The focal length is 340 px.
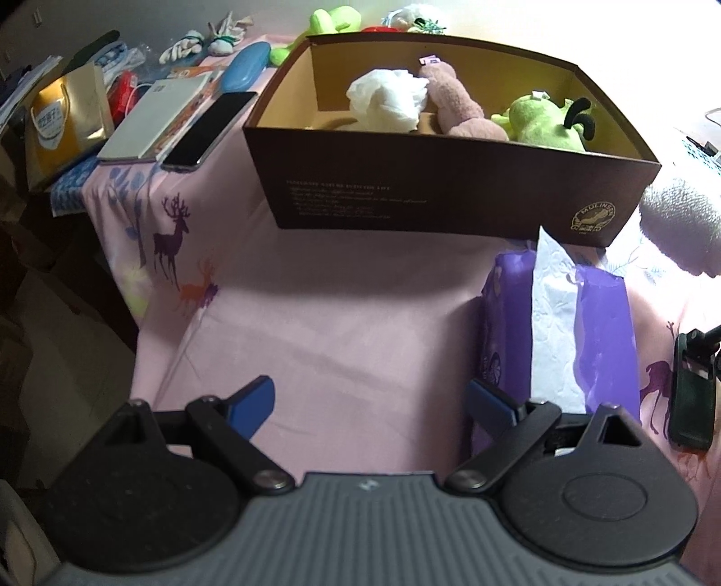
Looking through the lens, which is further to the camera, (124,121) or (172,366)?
(124,121)

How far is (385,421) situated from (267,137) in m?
0.203

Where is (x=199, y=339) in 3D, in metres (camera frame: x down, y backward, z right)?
(0.032, -0.244, -0.139)

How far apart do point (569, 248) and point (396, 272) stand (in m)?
0.168

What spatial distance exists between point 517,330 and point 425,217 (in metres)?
0.127

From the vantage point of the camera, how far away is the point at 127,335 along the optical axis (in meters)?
0.857

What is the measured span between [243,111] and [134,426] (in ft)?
1.531

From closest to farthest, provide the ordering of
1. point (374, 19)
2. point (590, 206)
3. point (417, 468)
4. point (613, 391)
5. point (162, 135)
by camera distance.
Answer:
point (613, 391) → point (417, 468) → point (590, 206) → point (162, 135) → point (374, 19)

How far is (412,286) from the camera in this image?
0.849 ft

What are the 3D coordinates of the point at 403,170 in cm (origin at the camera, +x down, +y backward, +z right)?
(-8.6, -21.0, 2.1)

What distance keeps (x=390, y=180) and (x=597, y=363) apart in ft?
0.576

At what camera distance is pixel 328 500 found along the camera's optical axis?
0.054 metres

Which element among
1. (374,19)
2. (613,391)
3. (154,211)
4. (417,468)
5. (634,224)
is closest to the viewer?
(613,391)

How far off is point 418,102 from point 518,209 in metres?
0.140

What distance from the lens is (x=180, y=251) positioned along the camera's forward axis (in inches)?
14.34

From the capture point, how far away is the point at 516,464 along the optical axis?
6.6cm

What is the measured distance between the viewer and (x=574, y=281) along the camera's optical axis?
173 millimetres

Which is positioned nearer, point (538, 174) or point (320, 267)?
point (538, 174)

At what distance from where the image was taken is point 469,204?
0.785 feet

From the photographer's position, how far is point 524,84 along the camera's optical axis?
0.315 metres

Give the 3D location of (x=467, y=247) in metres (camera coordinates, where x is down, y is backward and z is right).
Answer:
(-0.044, -0.274, 0.080)

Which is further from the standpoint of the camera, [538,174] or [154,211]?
[154,211]

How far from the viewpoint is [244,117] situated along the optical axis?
15.71 inches
